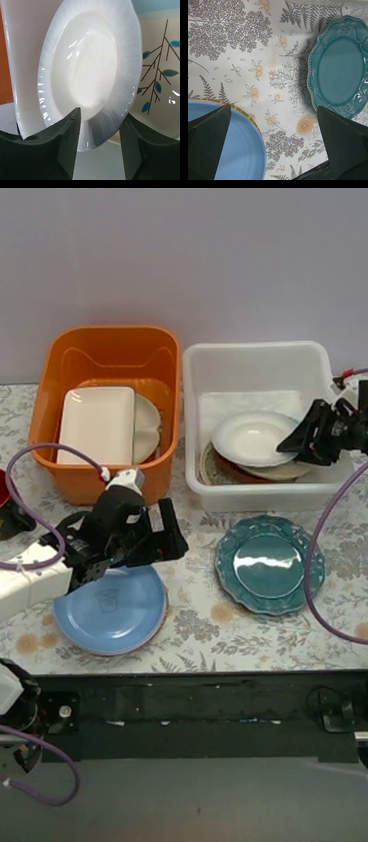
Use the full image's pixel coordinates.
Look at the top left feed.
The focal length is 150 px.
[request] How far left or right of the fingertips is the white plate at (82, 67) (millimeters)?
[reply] left 22
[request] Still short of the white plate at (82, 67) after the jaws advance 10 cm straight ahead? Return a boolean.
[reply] false
